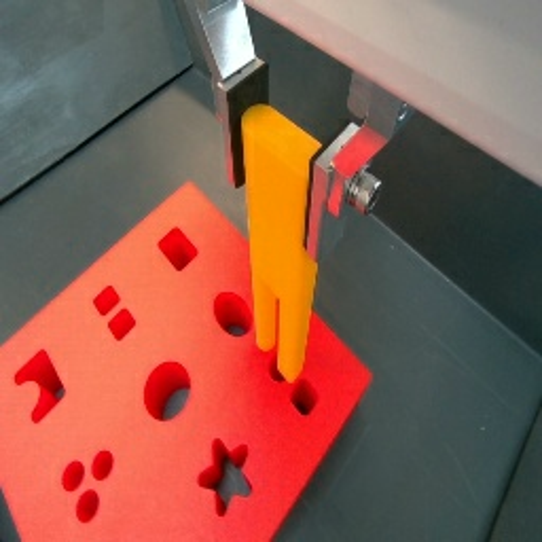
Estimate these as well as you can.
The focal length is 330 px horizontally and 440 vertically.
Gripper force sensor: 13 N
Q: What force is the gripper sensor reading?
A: The gripper force sensor reads 13 N.
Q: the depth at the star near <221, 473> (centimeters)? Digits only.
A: 26.2
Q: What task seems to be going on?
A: Inserting a peg into matching holes.
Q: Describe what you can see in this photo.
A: A metal gripper is holding an orange piece with two prongs at its lower end. Below it is a flat red board with holes of various shapes, including round, square and star-shaped ones. The board rests on a dark grey surface.
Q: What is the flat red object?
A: It is a board with holes of different shapes cut into it.
